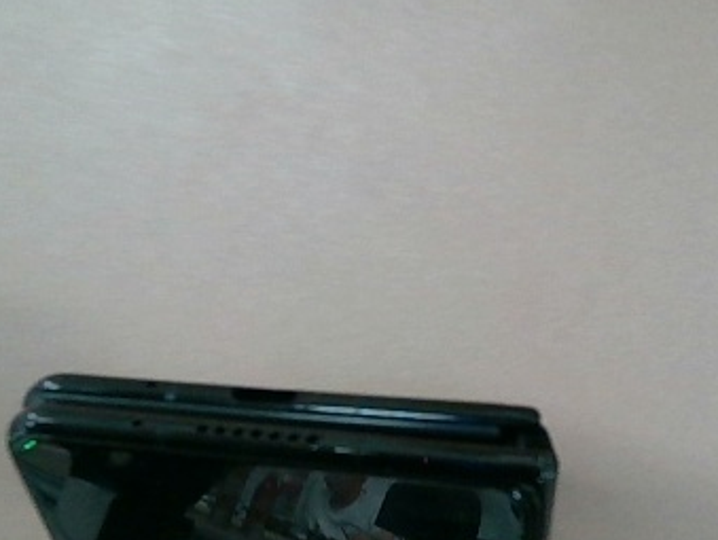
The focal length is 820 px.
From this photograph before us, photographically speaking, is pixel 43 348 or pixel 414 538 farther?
pixel 43 348

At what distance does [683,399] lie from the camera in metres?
0.208

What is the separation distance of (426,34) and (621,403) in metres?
0.105

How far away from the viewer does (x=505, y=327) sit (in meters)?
0.207

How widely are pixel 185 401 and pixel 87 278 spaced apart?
0.327ft

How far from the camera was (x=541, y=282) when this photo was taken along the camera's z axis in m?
0.207

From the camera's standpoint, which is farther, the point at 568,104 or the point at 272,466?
the point at 568,104

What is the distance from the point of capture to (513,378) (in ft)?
0.679

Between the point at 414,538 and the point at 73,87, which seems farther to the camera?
the point at 73,87

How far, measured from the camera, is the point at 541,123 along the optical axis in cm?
20.7

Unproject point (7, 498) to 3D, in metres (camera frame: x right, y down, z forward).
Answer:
(-0.089, 0.058, 0.203)

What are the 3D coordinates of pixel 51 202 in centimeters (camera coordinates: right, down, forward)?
(-7.5, -1.6, 20.3)

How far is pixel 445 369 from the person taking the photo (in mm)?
206

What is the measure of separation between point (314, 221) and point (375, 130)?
27 mm

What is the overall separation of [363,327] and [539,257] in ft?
0.156

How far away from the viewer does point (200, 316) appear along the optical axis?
8.05 inches

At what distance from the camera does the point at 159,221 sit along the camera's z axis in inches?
8.03

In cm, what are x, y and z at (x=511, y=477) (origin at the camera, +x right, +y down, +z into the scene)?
(2.0, 2.7, 10.4)

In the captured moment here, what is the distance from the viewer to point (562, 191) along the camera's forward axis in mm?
207

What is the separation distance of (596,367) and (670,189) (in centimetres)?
4.9

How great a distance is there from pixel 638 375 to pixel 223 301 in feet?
0.351
